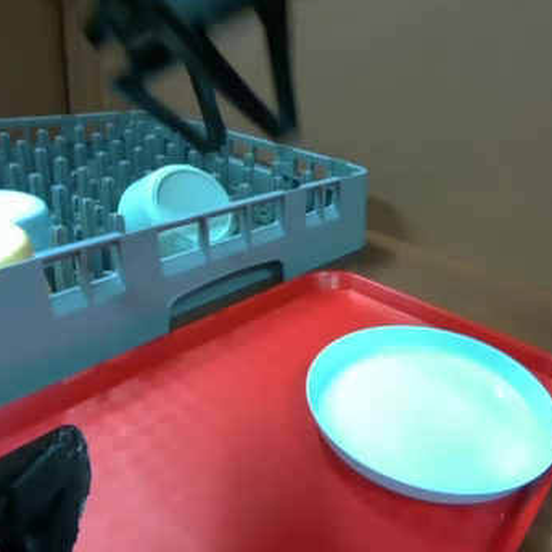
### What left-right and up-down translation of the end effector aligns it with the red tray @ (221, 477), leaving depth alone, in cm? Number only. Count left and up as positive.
7.4, -18.4

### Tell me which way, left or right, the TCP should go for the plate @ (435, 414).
right

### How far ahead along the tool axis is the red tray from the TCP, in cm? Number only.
16.5

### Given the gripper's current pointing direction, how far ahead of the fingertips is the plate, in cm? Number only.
23.5

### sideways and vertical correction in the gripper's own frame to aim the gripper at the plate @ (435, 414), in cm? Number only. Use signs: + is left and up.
-7.0, -19.4

